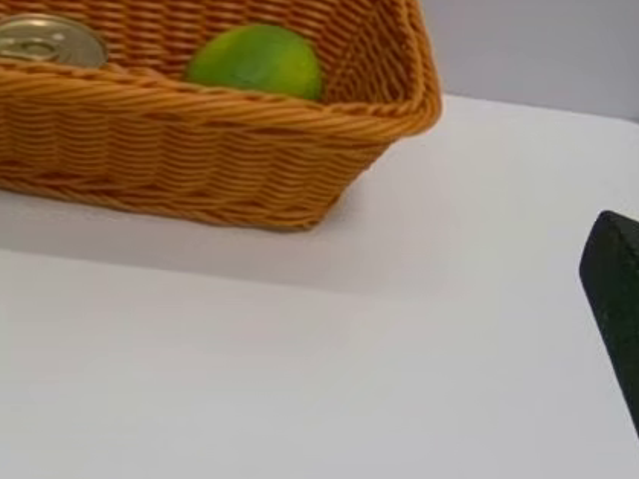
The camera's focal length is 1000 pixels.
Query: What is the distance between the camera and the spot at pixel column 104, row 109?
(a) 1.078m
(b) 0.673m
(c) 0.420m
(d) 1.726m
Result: c
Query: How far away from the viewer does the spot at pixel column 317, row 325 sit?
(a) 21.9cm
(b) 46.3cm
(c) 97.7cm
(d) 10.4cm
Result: b
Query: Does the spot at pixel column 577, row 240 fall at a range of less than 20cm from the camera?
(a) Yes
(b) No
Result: b
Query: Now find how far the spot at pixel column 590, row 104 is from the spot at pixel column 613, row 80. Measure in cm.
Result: 2.0cm.
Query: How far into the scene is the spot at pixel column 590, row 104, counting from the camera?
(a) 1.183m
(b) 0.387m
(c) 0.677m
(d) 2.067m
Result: c
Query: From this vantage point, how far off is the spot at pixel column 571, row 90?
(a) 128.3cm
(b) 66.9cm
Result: b
